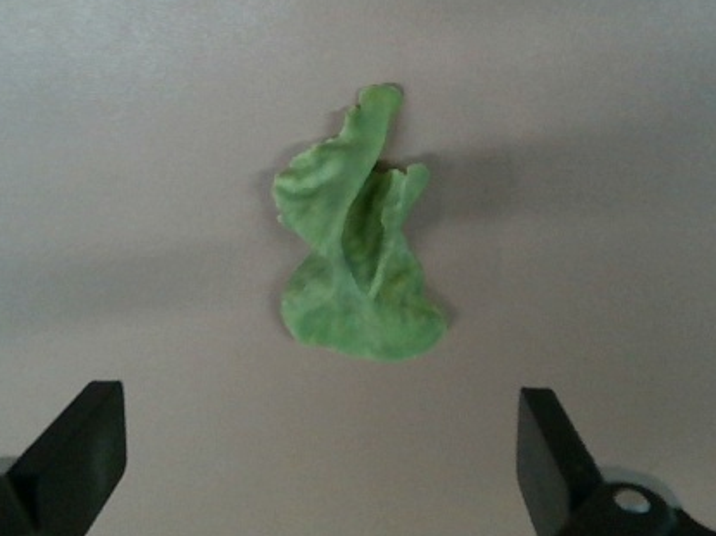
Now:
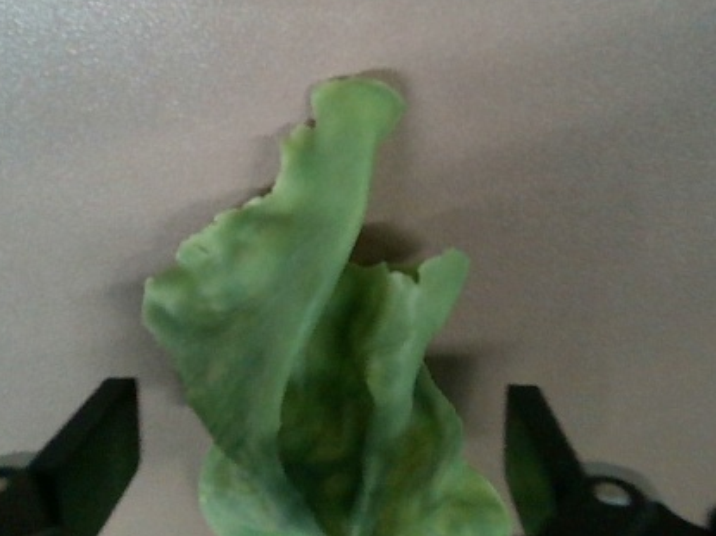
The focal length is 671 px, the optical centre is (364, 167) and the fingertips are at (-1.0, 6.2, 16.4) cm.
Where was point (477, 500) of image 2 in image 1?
[426, 310]
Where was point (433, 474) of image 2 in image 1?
[405, 286]
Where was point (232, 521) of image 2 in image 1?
[301, 310]
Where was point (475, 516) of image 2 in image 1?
[426, 314]
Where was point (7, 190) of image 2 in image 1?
[201, 130]
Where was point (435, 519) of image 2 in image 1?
[407, 309]
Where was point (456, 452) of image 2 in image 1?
[417, 282]
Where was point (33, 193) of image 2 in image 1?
[215, 132]
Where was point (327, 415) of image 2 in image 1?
[359, 240]
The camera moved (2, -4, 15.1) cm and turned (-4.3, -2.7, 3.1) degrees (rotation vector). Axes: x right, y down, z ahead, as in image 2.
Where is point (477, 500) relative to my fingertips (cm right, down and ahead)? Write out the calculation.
Match in image 1: (426, 310)
Lens distortion: small
Corrected for the turn = (426, 310) rotated by (4.3, 2.7, -3.1) degrees = (463, 254)
Shift in y = 254 - 500 = -246 px
Pixels from centre = 254 - 167 = 87 px
Depth = (focal length · move down - pixels from centre · move ahead) / shift = (671 · (-4) - 87 · 15.1) / (-246) = (-2684 - 1313.7) / (-246) = -3997.7 / (-246) = 16.3 cm
Right of the camera = (x - centre x) · depth / focal length = (477 - 364) · 16.3 / 671 = 2.7 cm
Down from the camera = (y - centre y) · depth / focal length = (500 - 167) · 16.3 / 671 = 8.1 cm
From the fingertips = (right, down, depth) - fingertips = (2.7, 8.1, 16.3) - (-1.0, 6.2, 16.4) = (3.7, 1.9, -0.1) cm
Between the fingers? no
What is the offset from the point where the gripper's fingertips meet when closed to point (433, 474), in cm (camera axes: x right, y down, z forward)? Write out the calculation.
Match in image 1: (405, 286)
Lens distortion: small
Corrected for the turn = (405, 286) rotated by (4.3, 2.7, -3.1) degrees = (441, 232)
Shift in y = 232 - 474 = -242 px
Pixels from centre = 232 - 167 = 65 px
Depth = (focal length · move down - pixels from centre · move ahead) / shift = (671 · (-4) - 65 · 15.1) / (-242) = (-2684 - 981.5) / (-242) = -3665.5 / (-242) = 15.1 cm
Right of the camera = (x - centre x) · depth / focal length = (433 - 364) · 15.1 / 671 = 1.6 cm
Down from the camera = (y - centre y) · depth / focal length = (474 - 167) · 15.1 / 671 = 6.9 cm
From the fingertips = (right, down, depth) - fingertips = (1.6, 6.9, 15.1) - (-1.0, 6.2, 16.4) = (2.6, 0.7, -1.3) cm
Between the fingers? maybe
